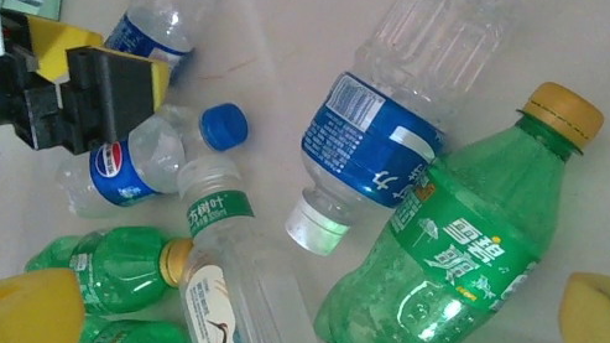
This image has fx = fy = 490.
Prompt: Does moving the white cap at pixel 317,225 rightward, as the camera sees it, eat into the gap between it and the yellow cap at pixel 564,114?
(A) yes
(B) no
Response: (A) yes

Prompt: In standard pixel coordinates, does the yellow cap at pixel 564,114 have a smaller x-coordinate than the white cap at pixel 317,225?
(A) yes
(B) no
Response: (B) no

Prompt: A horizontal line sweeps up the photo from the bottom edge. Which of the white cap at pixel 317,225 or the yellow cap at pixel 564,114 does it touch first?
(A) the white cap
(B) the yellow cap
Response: (A) the white cap

